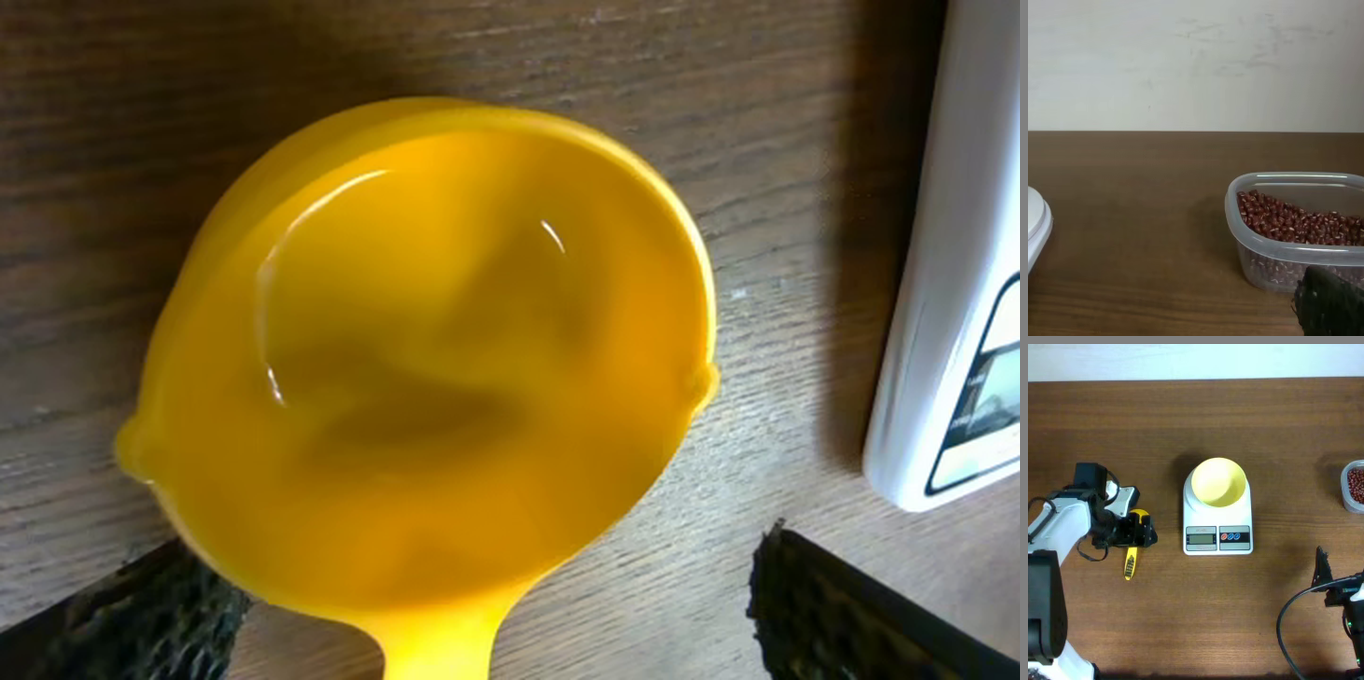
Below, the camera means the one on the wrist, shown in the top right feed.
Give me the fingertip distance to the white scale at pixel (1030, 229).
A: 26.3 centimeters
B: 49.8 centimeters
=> A
